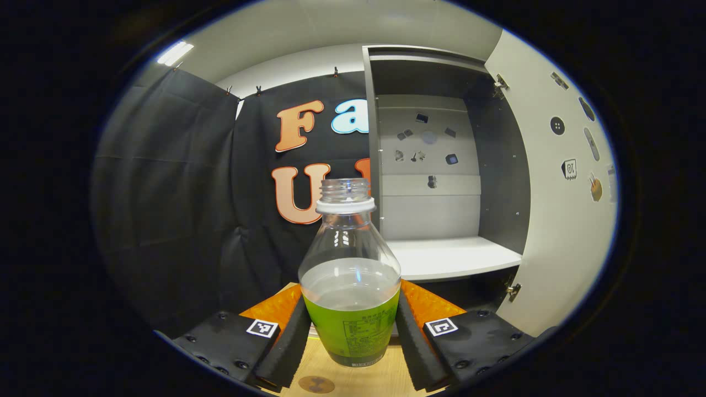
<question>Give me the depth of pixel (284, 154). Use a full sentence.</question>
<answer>The distance from the camera to pixel (284, 154) comes out to 80.7 cm.</answer>
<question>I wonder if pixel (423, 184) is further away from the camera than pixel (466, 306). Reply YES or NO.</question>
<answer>YES</answer>
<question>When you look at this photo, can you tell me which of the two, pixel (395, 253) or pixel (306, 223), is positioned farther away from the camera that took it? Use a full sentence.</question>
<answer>Of pixel (395, 253) and pixel (306, 223), the more distant from the viewpoint is pixel (306, 223).</answer>
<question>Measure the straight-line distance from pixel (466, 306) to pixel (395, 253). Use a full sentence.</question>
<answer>Pixel (466, 306) and pixel (395, 253) are 30.6 cm apart.</answer>
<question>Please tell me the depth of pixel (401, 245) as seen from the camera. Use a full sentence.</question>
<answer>Along the camera's viewing axis, pixel (401, 245) is 49.5 cm out.</answer>
